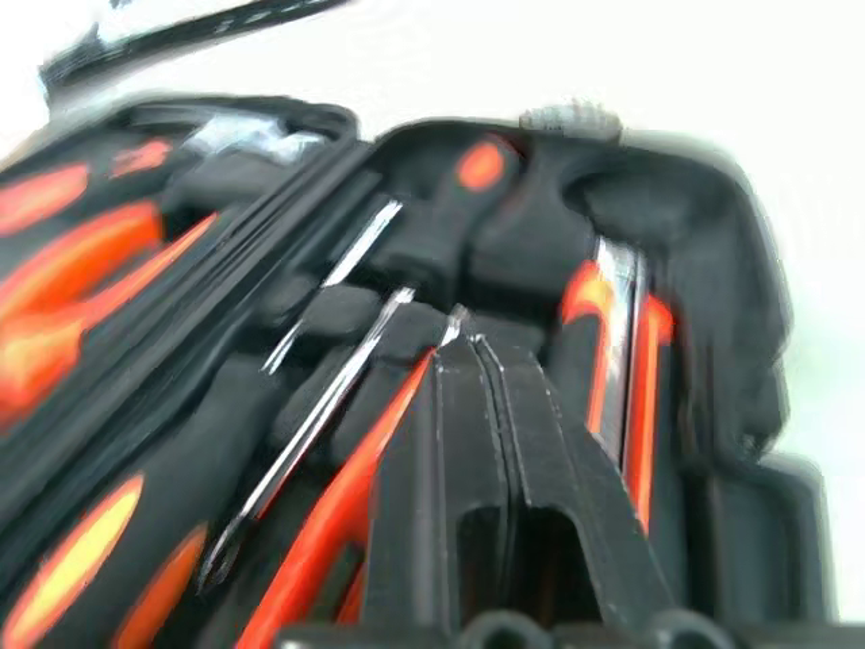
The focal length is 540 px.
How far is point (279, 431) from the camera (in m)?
0.139
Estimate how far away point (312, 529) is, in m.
0.097
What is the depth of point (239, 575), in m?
0.117
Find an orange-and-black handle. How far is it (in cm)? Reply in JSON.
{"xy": [112, 578], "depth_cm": 10.5}
